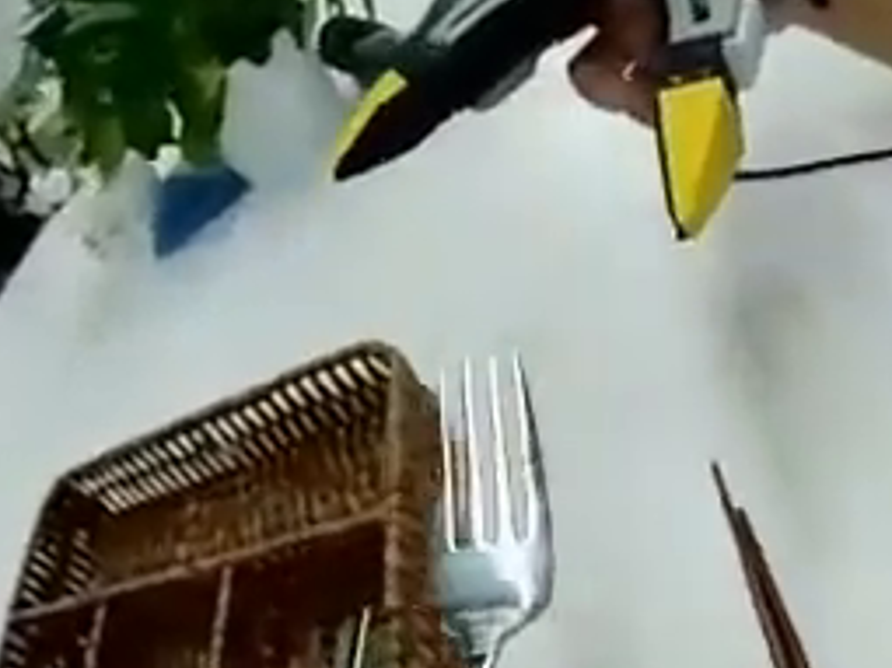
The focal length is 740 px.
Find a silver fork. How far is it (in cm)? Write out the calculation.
Location: (491, 522)
Edge pixels: (435, 584), (550, 584)
Span in pixels = 550 − 435 = 115 px
Actual span ≈ 2.2 cm
Depth = focal length × actual span / span in pixels = 740 × 2.2 / 115 = 14.2 cm
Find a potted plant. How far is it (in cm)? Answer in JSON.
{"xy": [166, 47], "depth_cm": 51.6}
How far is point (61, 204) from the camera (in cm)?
114.2
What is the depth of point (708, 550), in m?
0.26
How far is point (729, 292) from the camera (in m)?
0.33
